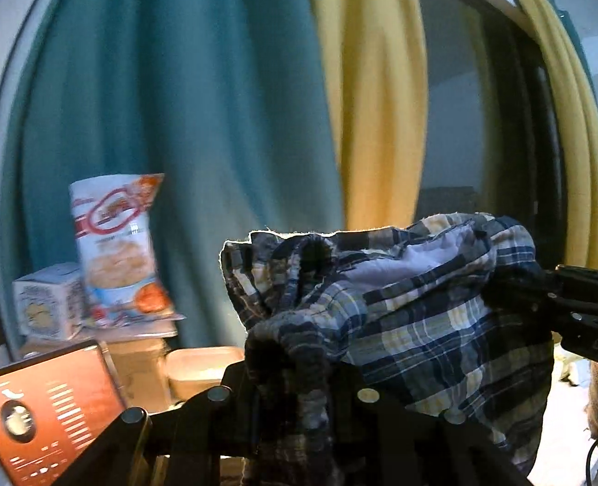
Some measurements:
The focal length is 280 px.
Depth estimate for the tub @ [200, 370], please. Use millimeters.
463
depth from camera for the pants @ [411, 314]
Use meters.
0.124
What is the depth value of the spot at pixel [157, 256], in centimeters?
51.8
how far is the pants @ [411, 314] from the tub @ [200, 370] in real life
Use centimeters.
46.0
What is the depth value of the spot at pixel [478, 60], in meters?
0.972
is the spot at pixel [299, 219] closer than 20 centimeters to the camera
No
